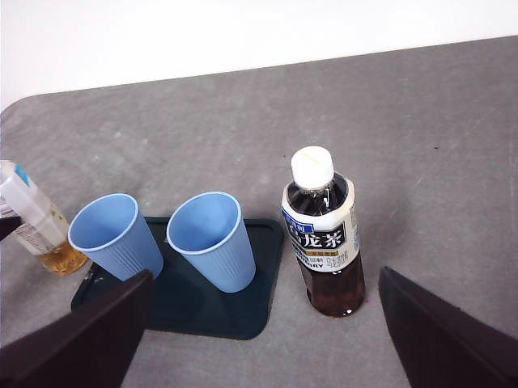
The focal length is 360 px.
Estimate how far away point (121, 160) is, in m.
0.68
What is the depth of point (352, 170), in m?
0.53
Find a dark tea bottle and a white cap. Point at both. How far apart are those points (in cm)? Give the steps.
Dark tea bottle: pixel (319, 197), depth ≈ 27.7 cm
White cap: pixel (312, 163), depth ≈ 26.5 cm
Offset across the image ≈ 2.6 cm
Depth offset = 27.7 − 26.5 = 1.2 cm
Total distance = √(offset across the image² + depth offset²) = √(2.6² + 1.2²) = 2.9 cm
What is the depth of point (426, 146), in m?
0.53
